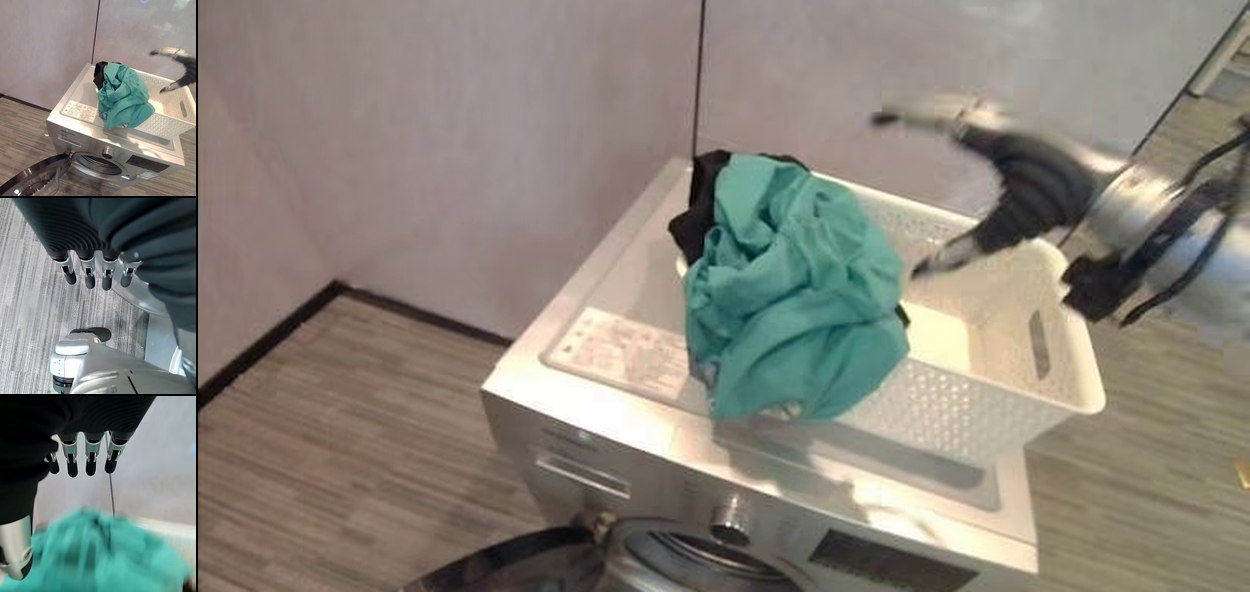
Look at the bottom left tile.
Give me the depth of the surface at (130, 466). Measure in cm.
approx. 63.7 cm
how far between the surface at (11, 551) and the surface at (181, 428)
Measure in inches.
approx. 24.4 in
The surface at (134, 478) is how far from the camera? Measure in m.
approx. 0.628 m
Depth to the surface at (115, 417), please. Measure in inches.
approx. 3.3 in
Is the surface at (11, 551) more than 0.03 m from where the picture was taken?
yes
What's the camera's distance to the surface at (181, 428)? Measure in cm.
approx. 51.2 cm
